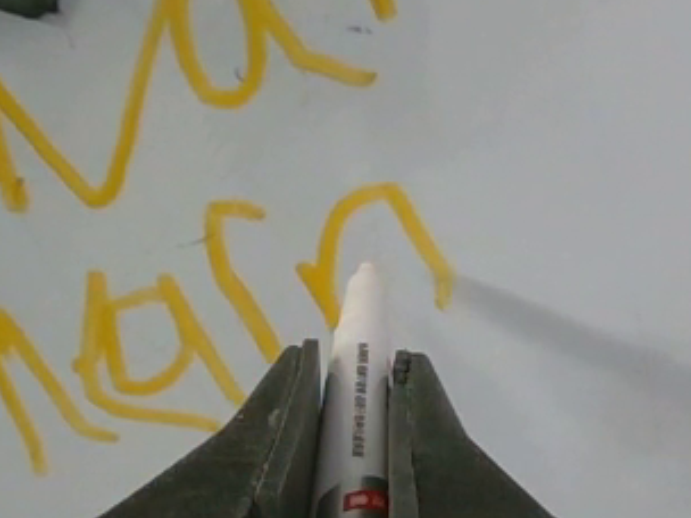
[request] Give an estimate of the distance between the spot at pixel (378, 355) and the spot at pixel (298, 510). In centimetres, please.
[reply] 4.6
[request] Estimate the real-world distance between the spot at pixel (87, 321) and the spot at pixel (478, 312). In centimetres, please.
[reply] 8.4
[request] What depth does the camera see the spot at pixel (378, 355) at? In centimetres, please.
[reply] 14.7
